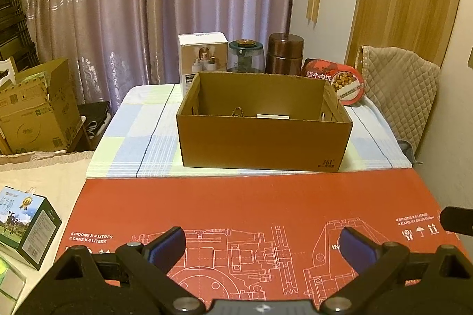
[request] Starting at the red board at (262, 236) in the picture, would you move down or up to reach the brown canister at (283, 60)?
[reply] up
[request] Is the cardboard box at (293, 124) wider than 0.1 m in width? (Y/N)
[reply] Y
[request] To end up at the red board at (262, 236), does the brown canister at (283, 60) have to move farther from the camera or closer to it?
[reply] closer
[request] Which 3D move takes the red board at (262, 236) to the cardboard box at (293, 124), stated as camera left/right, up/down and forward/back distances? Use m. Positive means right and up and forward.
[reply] 0.056, 0.195, 0.042
